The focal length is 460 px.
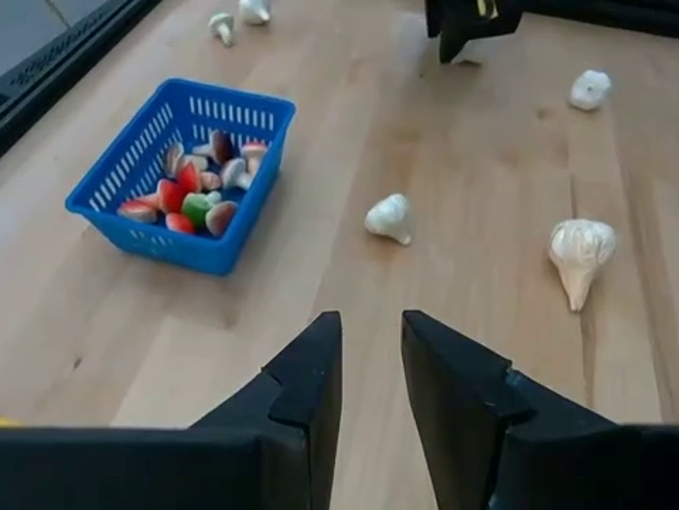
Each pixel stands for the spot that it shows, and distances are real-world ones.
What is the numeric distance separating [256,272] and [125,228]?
0.309 ft

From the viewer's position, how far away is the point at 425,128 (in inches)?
17.65

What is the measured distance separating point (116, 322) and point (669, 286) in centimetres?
40.7

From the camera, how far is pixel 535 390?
0.068 m

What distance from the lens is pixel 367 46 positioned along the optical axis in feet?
1.734

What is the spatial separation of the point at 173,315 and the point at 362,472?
15.9 centimetres

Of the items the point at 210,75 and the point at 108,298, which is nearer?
the point at 108,298

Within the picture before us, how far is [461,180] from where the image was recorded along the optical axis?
1.340 feet

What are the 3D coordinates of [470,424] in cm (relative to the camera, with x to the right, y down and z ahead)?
(1.9, 2.5, 6.7)

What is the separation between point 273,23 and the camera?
545 millimetres

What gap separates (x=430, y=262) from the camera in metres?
0.353

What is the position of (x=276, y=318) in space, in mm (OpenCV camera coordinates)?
(-43, 43, 314)

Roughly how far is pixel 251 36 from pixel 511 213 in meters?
0.355

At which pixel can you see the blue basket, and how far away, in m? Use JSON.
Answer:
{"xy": [184, 173], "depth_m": 0.357}

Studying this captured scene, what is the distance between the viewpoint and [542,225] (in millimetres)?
383

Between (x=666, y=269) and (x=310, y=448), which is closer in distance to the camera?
(x=310, y=448)

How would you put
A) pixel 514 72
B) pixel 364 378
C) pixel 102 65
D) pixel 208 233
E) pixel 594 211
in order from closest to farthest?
1. pixel 364 378
2. pixel 208 233
3. pixel 594 211
4. pixel 102 65
5. pixel 514 72

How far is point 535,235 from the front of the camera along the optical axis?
376 millimetres
